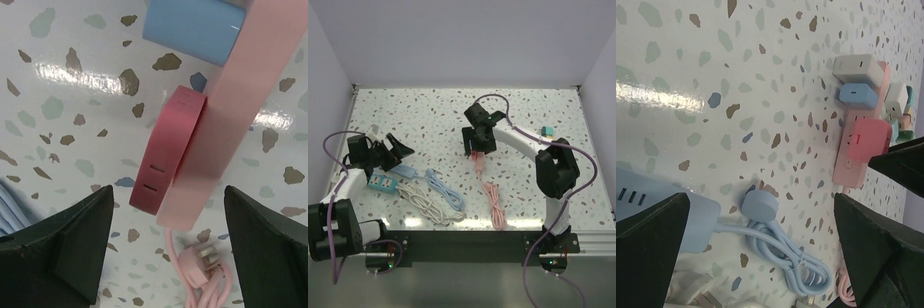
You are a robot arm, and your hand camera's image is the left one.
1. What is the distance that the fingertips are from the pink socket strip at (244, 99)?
2.6 inches
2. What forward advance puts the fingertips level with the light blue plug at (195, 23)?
1.6 inches
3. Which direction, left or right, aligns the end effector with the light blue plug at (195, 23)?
Right
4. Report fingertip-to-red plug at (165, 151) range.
1.4 inches
